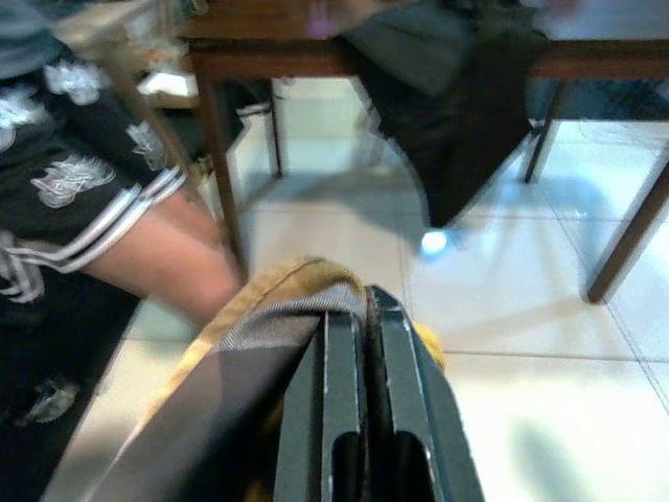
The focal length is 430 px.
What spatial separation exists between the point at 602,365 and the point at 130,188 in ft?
3.85

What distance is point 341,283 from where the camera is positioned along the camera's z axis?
0.11m

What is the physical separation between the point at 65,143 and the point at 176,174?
0.702 feet

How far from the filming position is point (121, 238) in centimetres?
48.5

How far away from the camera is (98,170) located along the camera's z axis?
48.2 cm

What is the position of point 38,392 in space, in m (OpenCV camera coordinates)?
(-0.655, 0.311, 0.930)

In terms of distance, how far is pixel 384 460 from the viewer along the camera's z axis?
0.224ft

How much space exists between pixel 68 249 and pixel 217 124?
536 mm

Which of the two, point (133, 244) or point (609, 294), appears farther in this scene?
point (609, 294)

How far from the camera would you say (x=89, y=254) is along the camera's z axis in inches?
18.74

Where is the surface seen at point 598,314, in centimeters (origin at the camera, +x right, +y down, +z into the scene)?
(75.2, 18.4, 122.4)

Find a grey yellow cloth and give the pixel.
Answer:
(268, 302)

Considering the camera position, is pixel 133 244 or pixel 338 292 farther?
pixel 133 244

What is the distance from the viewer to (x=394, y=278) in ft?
4.41

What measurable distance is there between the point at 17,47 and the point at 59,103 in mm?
66

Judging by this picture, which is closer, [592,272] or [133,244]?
[133,244]

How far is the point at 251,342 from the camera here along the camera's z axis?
0.09 meters

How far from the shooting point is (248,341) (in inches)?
3.43
